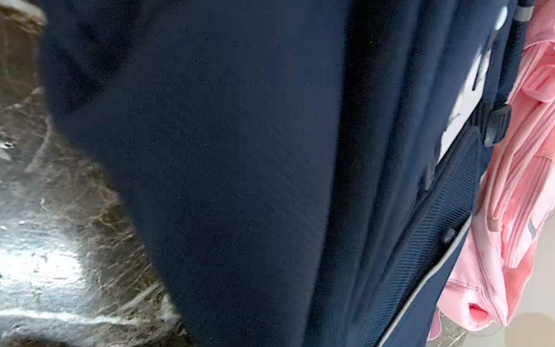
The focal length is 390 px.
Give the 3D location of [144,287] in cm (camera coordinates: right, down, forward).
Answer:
(-6.8, 5.3, 20.3)

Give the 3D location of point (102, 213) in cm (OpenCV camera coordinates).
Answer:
(-7.7, 1.6, 17.2)

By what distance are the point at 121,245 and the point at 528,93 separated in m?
0.38

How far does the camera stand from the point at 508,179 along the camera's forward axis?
371mm

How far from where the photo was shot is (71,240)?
167mm

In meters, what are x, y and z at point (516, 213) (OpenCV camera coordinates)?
(0.224, 0.033, 0.386)

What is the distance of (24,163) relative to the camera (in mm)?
142

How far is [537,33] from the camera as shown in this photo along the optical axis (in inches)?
14.77

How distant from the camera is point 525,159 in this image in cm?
36.1

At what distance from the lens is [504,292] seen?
1.431ft

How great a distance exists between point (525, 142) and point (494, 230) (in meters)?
0.08

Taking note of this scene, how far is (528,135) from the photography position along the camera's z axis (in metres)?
0.37

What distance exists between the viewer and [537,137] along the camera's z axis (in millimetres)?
372

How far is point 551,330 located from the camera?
0.74 metres
